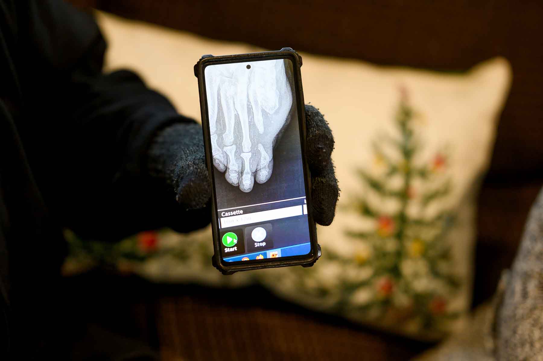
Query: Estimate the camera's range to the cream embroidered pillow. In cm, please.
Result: 80.7
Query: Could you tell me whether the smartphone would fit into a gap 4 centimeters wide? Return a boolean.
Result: False
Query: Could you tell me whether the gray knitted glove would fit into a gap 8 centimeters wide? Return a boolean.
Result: False
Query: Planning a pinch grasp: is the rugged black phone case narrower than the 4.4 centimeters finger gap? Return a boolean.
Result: False
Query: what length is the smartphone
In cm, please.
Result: 16.5
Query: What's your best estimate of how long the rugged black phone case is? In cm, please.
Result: 16.4
